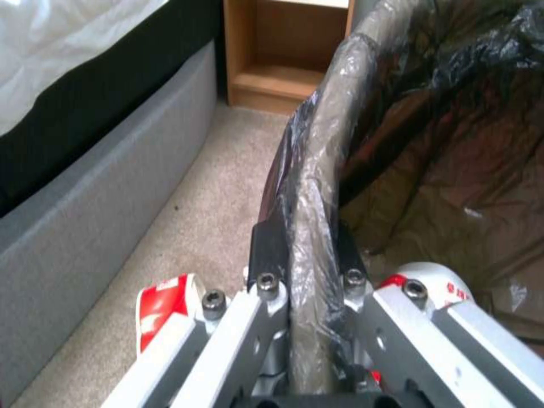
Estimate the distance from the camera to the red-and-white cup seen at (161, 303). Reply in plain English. That's 18 inches.
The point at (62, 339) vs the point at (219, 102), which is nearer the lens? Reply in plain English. Looks like the point at (62, 339).
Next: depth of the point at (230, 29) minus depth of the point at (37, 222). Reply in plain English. The point at (230, 29) is farther by 22 inches.
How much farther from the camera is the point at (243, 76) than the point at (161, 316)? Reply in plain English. About 23 inches further away.
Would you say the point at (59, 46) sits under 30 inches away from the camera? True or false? true
